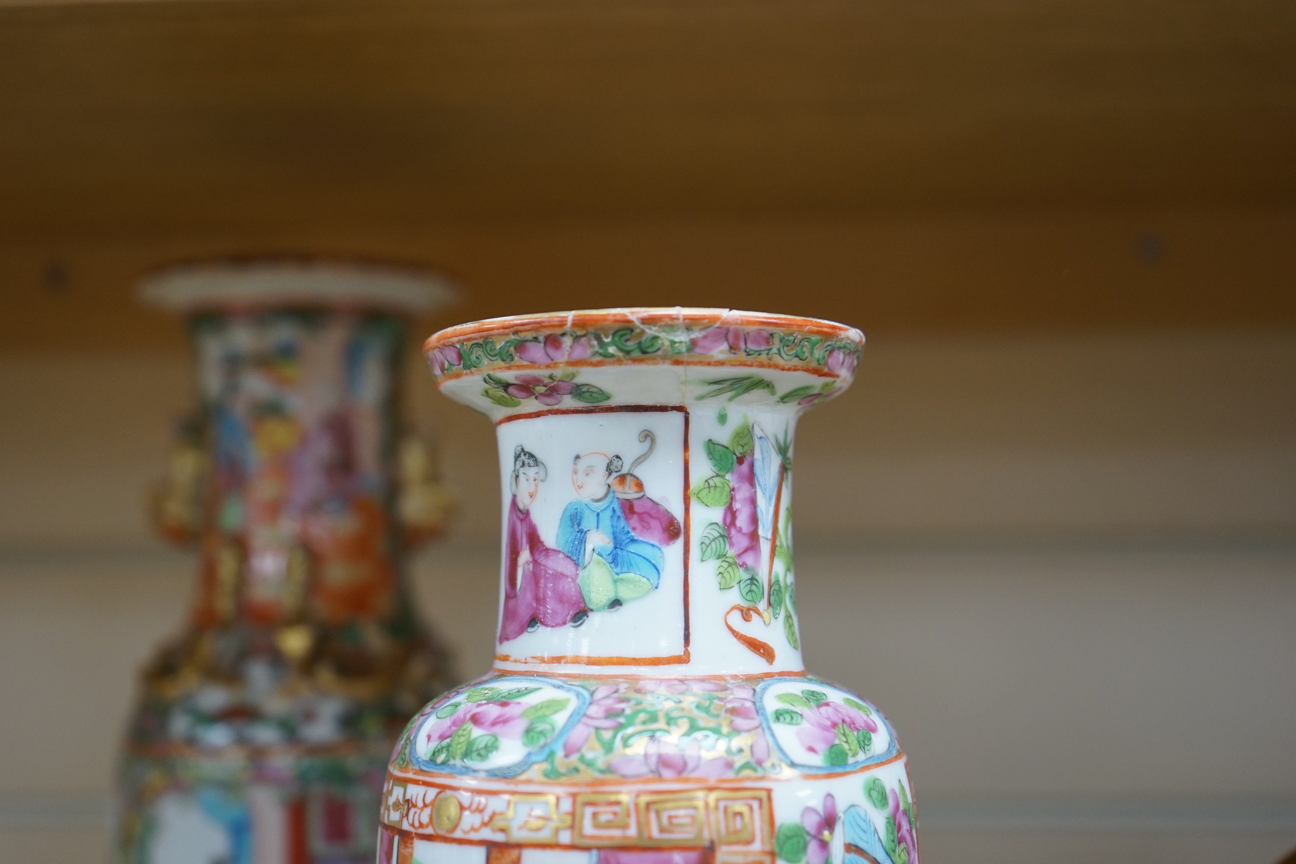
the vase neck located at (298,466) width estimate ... 0.044 m
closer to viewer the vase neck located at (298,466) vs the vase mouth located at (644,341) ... the vase mouth
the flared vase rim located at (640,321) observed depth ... 0.344 m
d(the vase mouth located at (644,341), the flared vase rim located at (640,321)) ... 0.004 m
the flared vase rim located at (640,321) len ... 0.079 m
